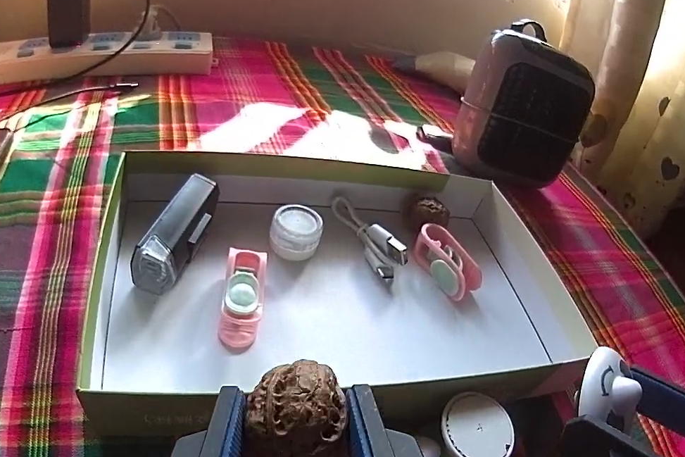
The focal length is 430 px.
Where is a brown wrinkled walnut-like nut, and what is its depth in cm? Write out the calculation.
Position in the image: (296, 408)
Edges: (247, 412), (346, 412)
Size in pixels = 346 − 247 = 99 px
Real size ≈ 2.6 cm
Depth = focal length × real size / size in pixels = 430 × 2.6 / 99 = 11.3 cm
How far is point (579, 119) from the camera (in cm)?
29.7
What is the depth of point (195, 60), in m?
0.370
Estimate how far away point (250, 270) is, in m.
0.200
